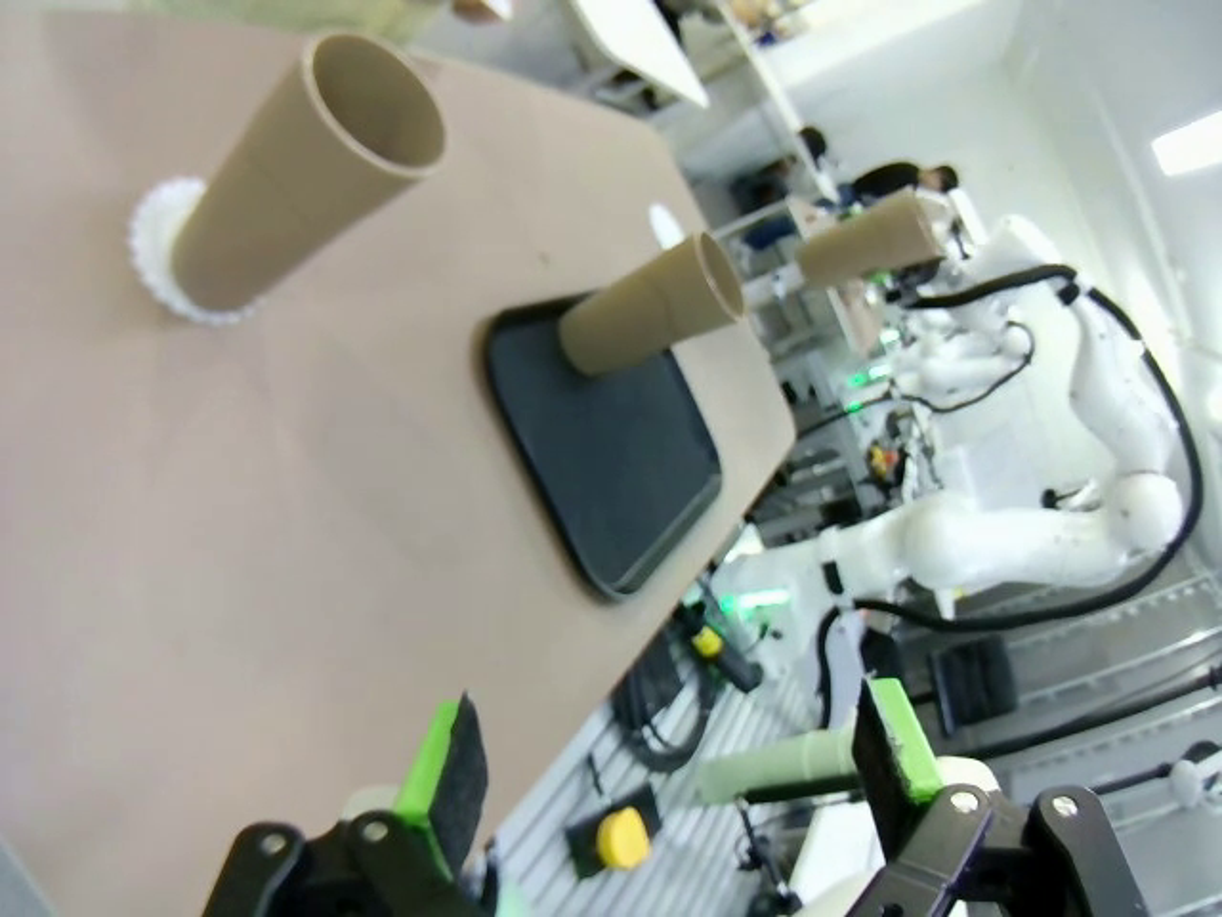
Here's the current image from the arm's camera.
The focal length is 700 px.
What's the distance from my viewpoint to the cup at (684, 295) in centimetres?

55.3

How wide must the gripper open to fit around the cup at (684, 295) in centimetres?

6.9

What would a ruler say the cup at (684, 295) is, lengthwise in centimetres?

17.2

